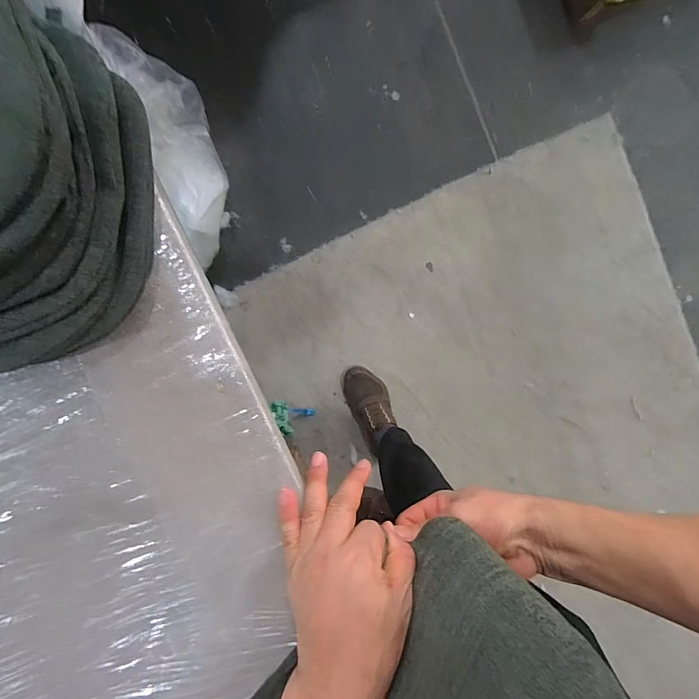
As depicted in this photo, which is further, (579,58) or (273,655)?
(579,58)

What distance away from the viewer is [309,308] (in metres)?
1.067

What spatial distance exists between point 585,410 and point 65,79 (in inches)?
51.01

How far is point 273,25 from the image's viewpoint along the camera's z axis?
0.951 m

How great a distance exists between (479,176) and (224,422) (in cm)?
99.9

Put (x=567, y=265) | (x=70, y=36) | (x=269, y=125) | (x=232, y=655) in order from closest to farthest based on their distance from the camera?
1. (x=70, y=36)
2. (x=232, y=655)
3. (x=269, y=125)
4. (x=567, y=265)

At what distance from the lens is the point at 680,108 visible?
1064 mm

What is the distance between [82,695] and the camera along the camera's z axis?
0.325 metres

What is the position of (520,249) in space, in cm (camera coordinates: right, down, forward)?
(46.9, -27.4, 107.6)

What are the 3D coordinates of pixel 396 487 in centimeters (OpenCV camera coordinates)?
(10.2, 30.0, 85.5)

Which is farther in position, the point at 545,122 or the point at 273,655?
the point at 545,122

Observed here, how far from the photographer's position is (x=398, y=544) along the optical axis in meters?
0.320

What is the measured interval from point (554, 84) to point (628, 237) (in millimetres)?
451

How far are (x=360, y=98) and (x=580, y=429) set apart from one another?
1096 mm

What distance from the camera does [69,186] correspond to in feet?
0.822

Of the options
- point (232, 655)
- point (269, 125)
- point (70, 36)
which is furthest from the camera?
point (269, 125)

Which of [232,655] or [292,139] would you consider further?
[292,139]

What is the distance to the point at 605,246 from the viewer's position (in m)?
1.086

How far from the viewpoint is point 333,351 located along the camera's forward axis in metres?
1.092

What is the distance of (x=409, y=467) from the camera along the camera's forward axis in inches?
33.91

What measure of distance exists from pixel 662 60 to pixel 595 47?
194 mm

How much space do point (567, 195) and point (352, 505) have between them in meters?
1.082

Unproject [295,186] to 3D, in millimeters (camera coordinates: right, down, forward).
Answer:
(-140, -422, 1013)
